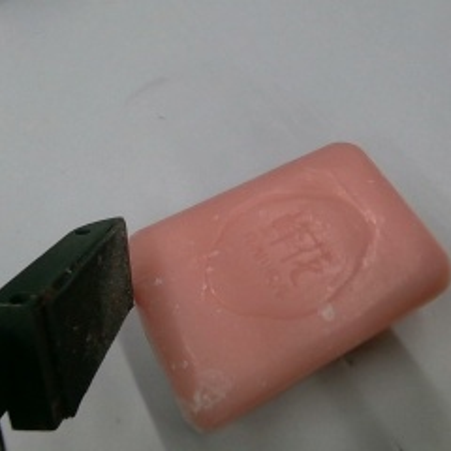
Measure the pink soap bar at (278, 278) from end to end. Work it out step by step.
Actual size ≈ 7.5 cm
Edge pixels: (151, 342), (411, 212)
Size in the image = √((411 − 151)² + (342 − 212)²) = 291 px
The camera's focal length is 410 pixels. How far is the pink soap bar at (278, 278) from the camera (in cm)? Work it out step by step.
Depth = focal length × actual size ÷ size in the image = 410 × 7.5 ÷ 291 = 10.6 cm
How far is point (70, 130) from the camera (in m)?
0.160
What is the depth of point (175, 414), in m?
0.112
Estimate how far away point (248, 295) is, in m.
0.099
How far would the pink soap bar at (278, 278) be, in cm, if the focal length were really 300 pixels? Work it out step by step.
Depth = focal length × actual size ÷ size in the image = 300 × 7.5 ÷ 291 = 7.7 cm
